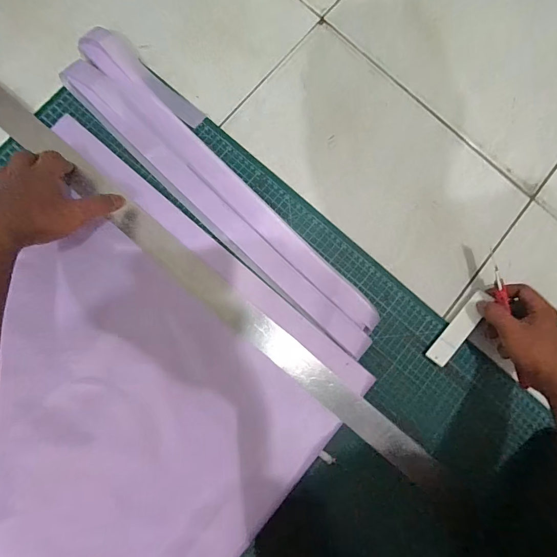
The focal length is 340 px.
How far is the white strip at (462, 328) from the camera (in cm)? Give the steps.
Endpoints: (488, 294), (432, 362)
Actual size ~ 11.5 cm
Size in the image = sqrt((488 - 432)**2 + (362 - 294)**2) = 88 px
Distance from the camera = focal length * actual size / size in the image = 340 * 11.5 / 88 = 44.4 cm
